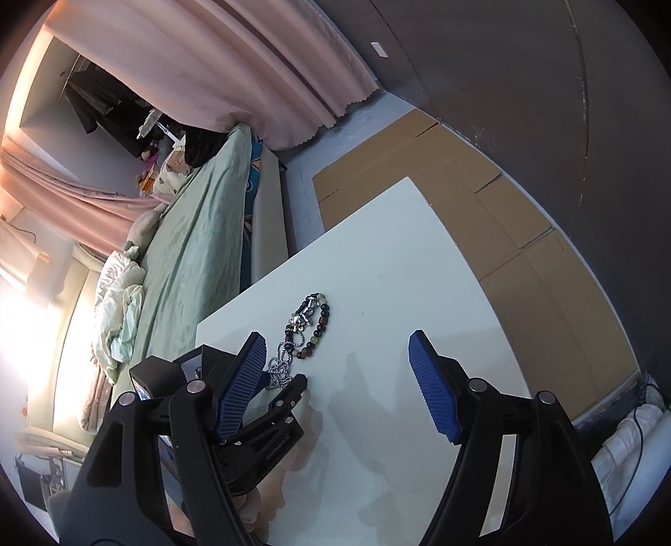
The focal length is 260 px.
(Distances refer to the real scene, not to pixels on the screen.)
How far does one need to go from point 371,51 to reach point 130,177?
2.23 metres

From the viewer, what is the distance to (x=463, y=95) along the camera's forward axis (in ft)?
1.92

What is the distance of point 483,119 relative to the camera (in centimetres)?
57.9

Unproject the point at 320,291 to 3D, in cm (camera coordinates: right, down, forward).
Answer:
(-1.7, 2.5, 28.9)

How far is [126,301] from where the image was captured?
89.1 centimetres

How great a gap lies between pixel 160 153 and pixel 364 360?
8.236ft

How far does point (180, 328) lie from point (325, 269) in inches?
16.54

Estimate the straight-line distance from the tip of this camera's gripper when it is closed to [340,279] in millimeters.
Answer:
152

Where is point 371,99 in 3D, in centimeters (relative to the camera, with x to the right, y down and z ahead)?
(23.3, -110.5, 141.7)

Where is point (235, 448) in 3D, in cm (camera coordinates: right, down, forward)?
(-7.5, 13.2, 14.6)

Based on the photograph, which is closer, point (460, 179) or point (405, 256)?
point (405, 256)

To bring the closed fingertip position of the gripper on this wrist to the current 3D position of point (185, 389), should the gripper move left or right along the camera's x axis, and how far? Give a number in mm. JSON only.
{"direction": "left", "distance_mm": 50}

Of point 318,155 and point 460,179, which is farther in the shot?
point 318,155

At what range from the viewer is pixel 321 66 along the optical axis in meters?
1.13

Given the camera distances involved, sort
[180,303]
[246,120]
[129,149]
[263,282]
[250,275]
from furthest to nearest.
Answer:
1. [129,149]
2. [246,120]
3. [250,275]
4. [180,303]
5. [263,282]

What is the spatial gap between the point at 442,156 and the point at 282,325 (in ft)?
2.89

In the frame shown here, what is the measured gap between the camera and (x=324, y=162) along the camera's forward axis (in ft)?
4.42

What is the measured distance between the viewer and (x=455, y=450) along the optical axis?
136 mm

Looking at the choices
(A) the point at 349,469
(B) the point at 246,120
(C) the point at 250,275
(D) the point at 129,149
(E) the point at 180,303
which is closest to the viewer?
(A) the point at 349,469

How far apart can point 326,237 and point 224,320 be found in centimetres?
21.7

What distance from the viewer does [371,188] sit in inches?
39.99

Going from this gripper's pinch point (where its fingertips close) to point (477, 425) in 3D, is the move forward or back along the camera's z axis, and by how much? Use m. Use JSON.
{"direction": "back", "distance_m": 0.078}

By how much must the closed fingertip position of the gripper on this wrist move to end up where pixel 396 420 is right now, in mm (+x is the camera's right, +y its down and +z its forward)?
(46, 84, 46)

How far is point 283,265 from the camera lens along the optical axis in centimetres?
35.3

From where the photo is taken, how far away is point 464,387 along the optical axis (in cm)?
6.9

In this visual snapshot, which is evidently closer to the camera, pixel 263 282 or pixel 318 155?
pixel 263 282

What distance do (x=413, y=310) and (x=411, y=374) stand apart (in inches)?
2.13
